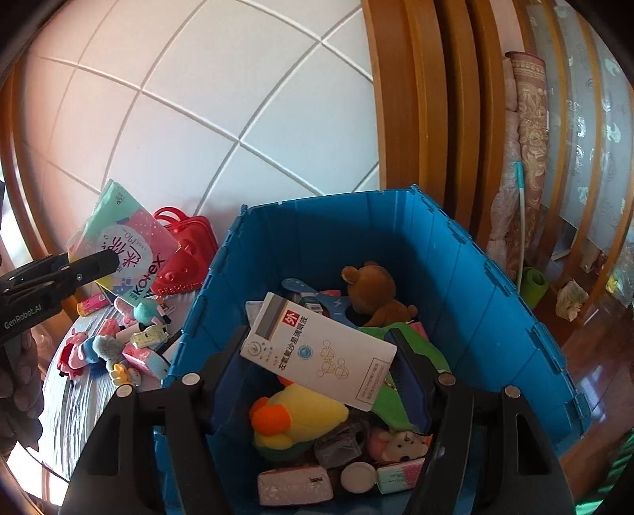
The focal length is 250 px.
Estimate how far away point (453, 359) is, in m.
0.35
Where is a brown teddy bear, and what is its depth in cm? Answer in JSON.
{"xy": [371, 285], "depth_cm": 51.6}
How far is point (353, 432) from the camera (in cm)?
29.2
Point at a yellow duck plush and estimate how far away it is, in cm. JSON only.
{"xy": [298, 413], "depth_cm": 24.3}
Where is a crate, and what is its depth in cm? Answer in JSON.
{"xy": [474, 315], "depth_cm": 30.1}
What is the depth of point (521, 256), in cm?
83.6
